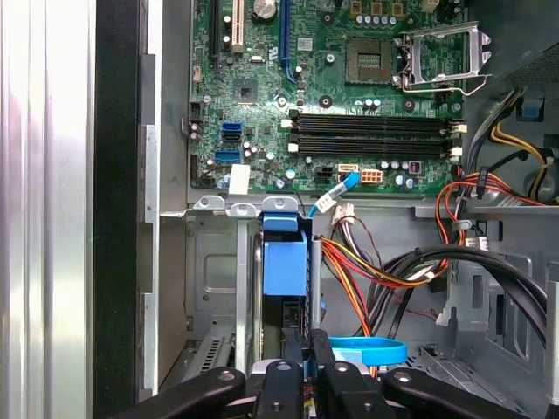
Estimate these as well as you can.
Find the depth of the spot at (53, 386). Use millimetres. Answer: 326 millimetres.
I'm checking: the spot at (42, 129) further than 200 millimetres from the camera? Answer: Yep.
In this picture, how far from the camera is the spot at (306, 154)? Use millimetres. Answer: 304 millimetres.
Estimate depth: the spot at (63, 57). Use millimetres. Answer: 320 millimetres.
